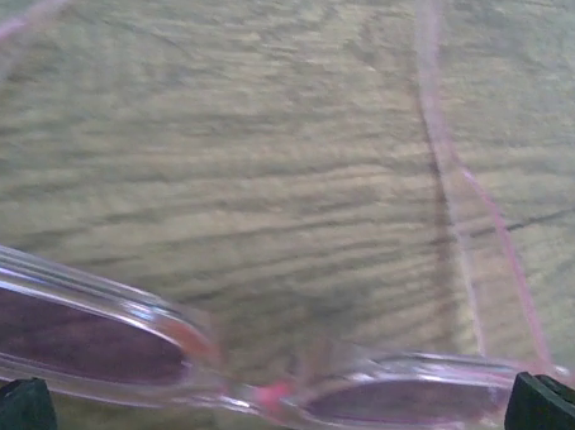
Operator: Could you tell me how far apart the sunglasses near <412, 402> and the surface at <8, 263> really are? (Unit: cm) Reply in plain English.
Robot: About 10.6 cm, straight-line.
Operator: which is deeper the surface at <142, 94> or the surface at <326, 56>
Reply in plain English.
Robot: I'd go with the surface at <326, 56>.
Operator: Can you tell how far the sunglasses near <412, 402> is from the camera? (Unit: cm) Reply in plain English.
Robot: 13.3 cm or so.
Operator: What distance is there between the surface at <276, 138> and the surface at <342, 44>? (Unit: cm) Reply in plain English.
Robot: About 5.5 cm.
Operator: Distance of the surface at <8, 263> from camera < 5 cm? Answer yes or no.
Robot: No
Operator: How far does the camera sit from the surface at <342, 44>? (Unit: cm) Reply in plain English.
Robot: Estimated at 18.3 cm.
